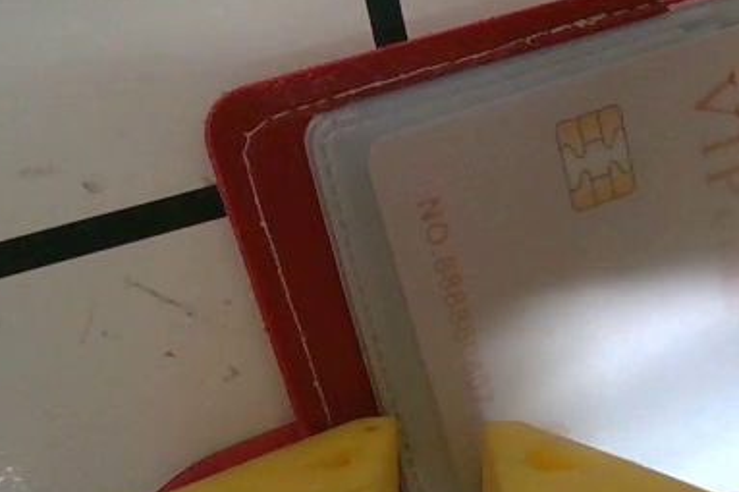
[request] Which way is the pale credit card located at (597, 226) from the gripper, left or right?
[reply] Easy: right.
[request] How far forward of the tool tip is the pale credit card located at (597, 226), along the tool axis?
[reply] About 1.2 cm along the axis.
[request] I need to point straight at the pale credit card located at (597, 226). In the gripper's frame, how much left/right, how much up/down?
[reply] Move the gripper 1.9 cm to the right and 2.6 cm up.
